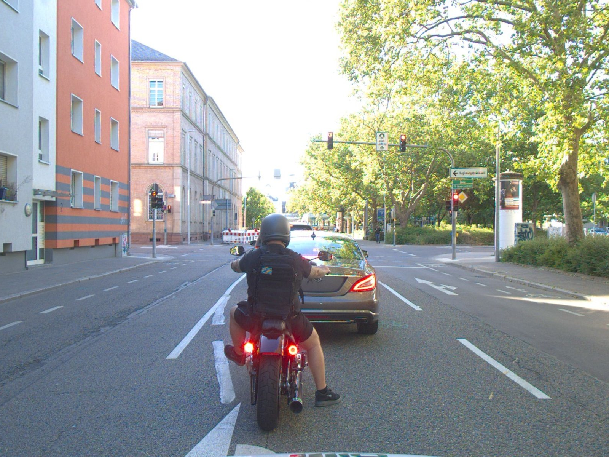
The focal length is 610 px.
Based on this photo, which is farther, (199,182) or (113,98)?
(199,182)

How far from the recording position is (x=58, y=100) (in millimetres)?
21869

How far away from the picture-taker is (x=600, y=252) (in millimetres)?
17846

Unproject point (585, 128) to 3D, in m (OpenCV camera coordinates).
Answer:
(9.73, -3.30, 21.26)

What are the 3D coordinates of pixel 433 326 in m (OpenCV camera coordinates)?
(1.99, 1.45, 9.50)

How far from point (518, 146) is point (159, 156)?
102ft

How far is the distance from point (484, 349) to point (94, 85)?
2226 cm

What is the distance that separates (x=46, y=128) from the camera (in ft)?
69.8

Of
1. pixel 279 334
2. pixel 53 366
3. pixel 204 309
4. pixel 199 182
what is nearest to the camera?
pixel 279 334

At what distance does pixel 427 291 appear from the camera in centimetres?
1516

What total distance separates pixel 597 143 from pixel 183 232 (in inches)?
1344

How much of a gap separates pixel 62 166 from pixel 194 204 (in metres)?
32.9

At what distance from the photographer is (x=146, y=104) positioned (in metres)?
48.1

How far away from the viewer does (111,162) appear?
2826 centimetres

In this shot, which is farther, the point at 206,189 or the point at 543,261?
the point at 206,189

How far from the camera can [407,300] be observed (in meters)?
12.9

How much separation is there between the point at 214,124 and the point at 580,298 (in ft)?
183

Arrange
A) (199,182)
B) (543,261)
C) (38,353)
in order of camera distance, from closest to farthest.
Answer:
(38,353), (543,261), (199,182)

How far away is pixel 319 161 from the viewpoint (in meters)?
76.4

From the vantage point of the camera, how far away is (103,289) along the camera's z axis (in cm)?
1545

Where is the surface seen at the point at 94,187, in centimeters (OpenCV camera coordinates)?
(-881, -166, 2582)

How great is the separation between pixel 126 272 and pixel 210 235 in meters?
40.7
